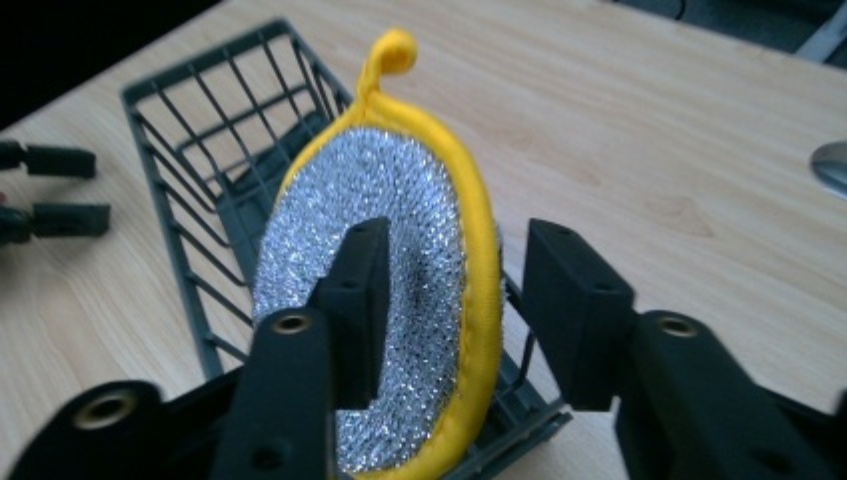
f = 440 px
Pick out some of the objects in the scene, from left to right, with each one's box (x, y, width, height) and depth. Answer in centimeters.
1. dark green plastic basket: [124, 20, 445, 458], 25.3 cm
2. shiny metal object: [811, 142, 36, 58], 25.4 cm

